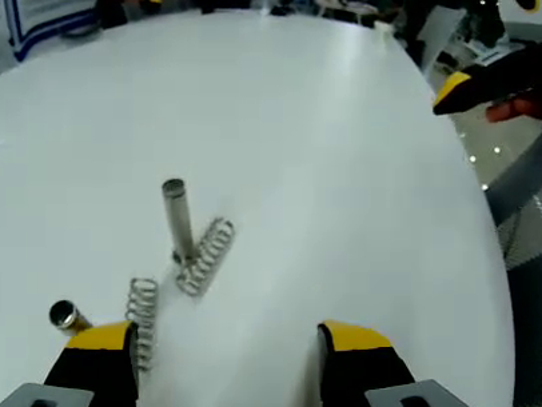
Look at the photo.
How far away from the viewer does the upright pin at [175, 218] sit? 13.6 cm.
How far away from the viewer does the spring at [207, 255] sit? 16.8 cm.
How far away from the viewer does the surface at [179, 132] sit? 26.9 cm.
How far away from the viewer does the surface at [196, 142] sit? 25.9 cm.
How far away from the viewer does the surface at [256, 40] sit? 63.0 cm.
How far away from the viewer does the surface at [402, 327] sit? 14.5 cm.
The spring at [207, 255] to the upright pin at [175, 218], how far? 4.2 cm.
